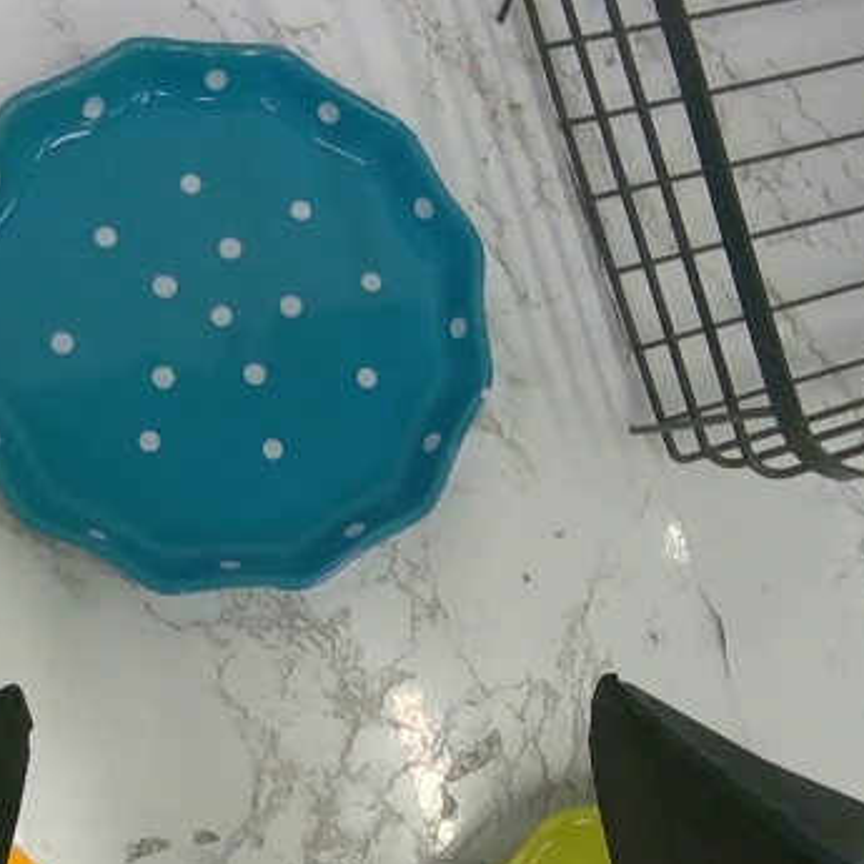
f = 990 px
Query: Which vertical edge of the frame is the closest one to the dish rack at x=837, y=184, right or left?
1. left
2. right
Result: 2
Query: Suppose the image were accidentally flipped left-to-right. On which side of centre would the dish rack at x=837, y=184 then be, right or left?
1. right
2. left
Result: 2
